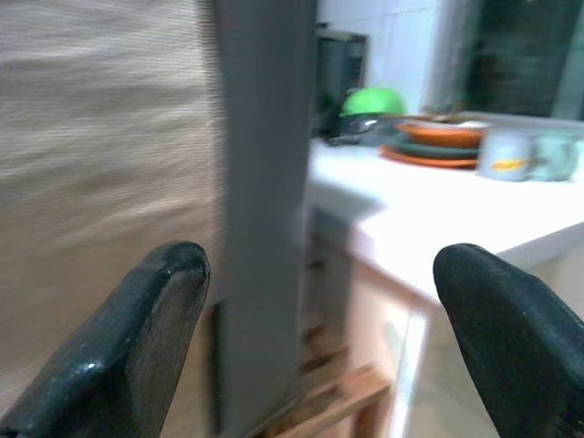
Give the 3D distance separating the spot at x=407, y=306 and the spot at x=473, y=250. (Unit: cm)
31.3 cm or so.
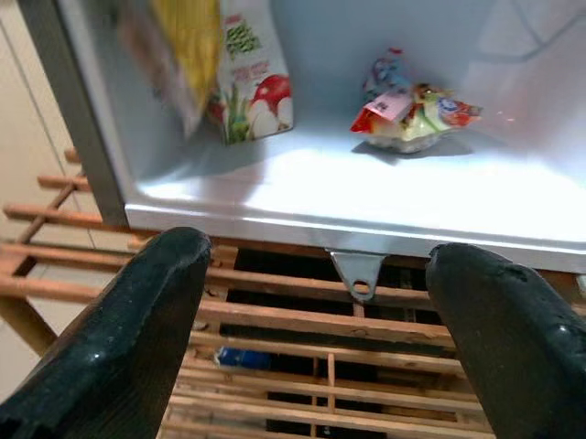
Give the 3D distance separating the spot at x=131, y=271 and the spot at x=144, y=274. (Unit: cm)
0.3 cm or so.
